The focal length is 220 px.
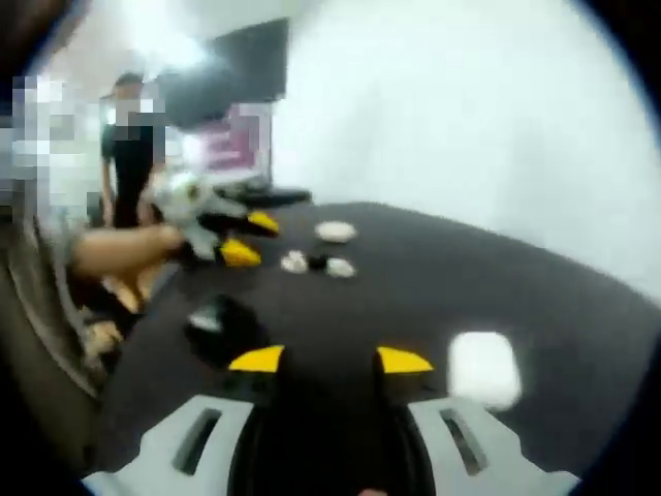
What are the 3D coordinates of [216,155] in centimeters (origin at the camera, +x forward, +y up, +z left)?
(70.1, 36.1, 44.3)

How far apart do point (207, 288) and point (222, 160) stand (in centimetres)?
68.2

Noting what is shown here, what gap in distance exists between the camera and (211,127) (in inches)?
26.53

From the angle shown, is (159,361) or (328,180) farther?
(328,180)

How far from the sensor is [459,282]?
0.697 feet

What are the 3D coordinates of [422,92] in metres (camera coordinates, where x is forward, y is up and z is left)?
(0.516, 0.496, -0.289)

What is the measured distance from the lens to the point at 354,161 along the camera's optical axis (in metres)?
0.922

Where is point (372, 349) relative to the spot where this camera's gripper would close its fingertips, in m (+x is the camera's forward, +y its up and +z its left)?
(0.005, -0.011, -0.016)

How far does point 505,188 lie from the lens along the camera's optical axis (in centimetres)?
39.6

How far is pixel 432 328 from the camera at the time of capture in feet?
0.484

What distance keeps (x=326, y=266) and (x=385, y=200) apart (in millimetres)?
627

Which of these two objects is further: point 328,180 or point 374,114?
point 328,180

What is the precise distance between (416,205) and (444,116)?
0.311 m

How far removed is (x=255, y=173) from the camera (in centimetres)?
70.8

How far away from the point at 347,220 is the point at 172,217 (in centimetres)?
37.8

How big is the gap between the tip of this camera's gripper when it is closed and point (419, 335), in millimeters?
55

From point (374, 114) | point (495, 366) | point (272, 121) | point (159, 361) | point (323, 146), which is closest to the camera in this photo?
point (495, 366)

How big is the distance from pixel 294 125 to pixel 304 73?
409 millimetres

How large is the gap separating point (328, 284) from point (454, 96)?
0.620 metres

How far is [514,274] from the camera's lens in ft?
0.718

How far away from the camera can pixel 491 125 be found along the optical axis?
0.374 m

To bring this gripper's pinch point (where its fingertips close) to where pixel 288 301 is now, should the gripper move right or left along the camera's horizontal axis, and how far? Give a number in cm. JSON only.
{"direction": "left", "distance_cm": 5.0}

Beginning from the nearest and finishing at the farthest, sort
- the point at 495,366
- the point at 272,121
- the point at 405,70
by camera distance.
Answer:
the point at 495,366 → the point at 405,70 → the point at 272,121

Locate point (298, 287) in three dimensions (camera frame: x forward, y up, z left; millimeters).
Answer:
(216, -39, 33)

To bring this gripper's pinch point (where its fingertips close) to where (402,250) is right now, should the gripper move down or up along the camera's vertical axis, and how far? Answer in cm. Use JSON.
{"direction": "up", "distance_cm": 5.3}

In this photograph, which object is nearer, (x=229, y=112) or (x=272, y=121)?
(x=229, y=112)

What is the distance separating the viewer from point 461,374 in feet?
0.293
